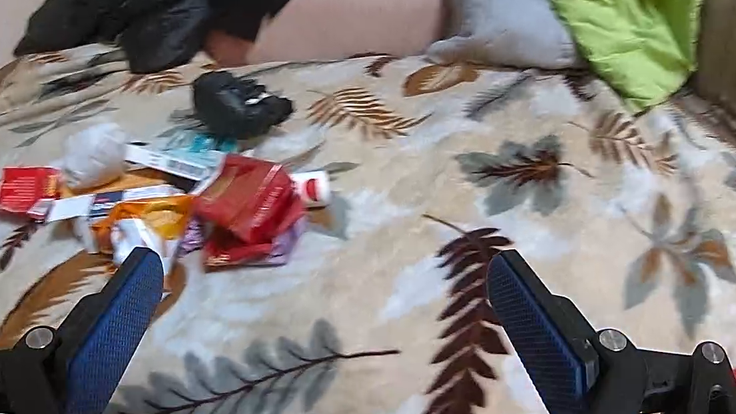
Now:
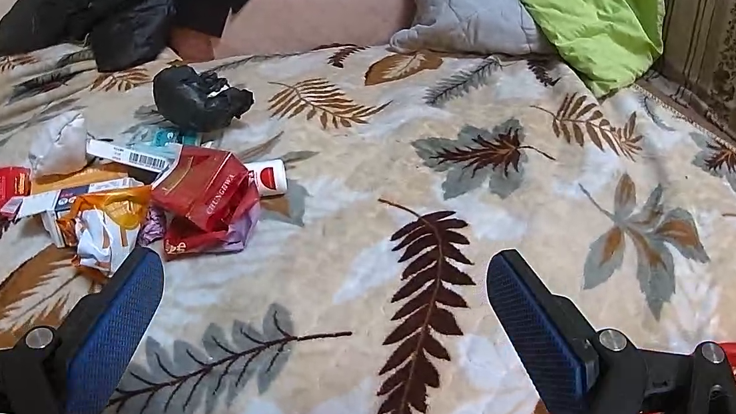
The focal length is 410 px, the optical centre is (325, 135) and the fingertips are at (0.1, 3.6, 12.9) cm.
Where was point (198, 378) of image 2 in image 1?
[241, 395]
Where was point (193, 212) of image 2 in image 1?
[237, 224]
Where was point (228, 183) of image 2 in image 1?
[274, 195]
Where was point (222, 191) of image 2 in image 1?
[269, 203]
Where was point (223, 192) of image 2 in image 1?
[269, 204]
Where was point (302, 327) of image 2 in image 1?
[348, 345]
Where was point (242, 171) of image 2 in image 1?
[287, 183]
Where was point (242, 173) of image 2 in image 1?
[287, 185]
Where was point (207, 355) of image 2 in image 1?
[250, 371]
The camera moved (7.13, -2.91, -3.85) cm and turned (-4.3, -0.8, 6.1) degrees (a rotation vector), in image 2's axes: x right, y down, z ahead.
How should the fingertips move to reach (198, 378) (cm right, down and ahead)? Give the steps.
Same point in image 1: (241, 395)
Lens distortion: too large to triangulate
Depth ~ 23.0 cm
Right of the camera ~ -8.5 cm
Down from the camera ~ 16.3 cm
From the fingertips = (right, down, depth) - fingertips = (-8.5, 16.3, 23.0) - (0.1, 3.6, 12.9) = (-8.6, 12.7, 10.1) cm
Between the fingers? no
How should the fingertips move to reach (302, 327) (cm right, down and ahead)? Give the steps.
Same point in image 1: (348, 345)
Lens distortion: too large to triangulate
Depth ~ 26.7 cm
Right of the camera ~ -1.7 cm
Down from the camera ~ 13.6 cm
From the fingertips = (right, down, depth) - fingertips = (-1.7, 13.6, 26.7) - (0.1, 3.6, 12.9) = (-1.8, 10.0, 13.8) cm
Between the fingers? no
